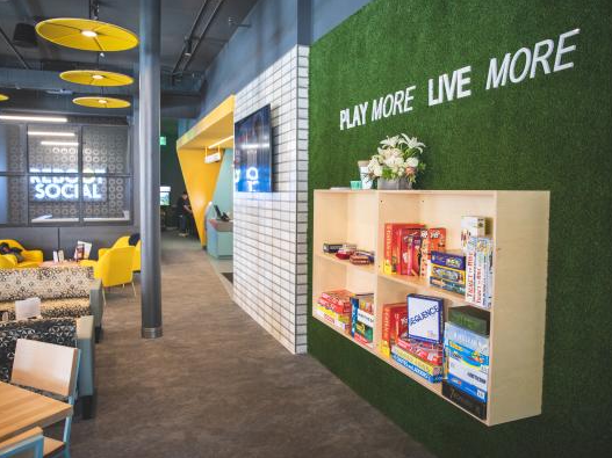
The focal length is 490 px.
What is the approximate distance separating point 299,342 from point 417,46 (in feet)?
10.3

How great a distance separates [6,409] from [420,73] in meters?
3.00

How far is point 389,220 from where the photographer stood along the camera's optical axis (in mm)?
3149

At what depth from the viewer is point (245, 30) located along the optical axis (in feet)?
23.5

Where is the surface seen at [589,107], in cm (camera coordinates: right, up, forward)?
(124, 54, 222)

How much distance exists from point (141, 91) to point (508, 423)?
5.08 metres

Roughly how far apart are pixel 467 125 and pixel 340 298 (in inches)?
63.5

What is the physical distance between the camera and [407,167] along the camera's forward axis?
3.12 metres

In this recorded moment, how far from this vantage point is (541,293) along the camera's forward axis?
7.95 feet

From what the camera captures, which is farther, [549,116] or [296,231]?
[296,231]

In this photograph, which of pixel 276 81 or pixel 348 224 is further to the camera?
pixel 276 81

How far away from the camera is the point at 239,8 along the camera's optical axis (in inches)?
267

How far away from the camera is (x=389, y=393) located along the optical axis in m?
3.77

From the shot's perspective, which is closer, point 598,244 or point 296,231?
point 598,244

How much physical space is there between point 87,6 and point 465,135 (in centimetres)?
619

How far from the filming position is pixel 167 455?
3193 millimetres

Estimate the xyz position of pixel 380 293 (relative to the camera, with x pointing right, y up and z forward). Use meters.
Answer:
(0.47, -0.41, 3.15)

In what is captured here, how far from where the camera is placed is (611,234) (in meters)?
2.16

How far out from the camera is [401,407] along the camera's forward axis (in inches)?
143

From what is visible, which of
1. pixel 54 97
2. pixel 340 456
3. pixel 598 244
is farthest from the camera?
pixel 54 97

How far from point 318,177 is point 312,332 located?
5.19ft

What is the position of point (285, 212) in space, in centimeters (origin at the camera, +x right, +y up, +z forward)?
(-23, 18, 536)

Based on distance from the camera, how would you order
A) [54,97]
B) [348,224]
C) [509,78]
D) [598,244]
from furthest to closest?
[54,97], [348,224], [509,78], [598,244]
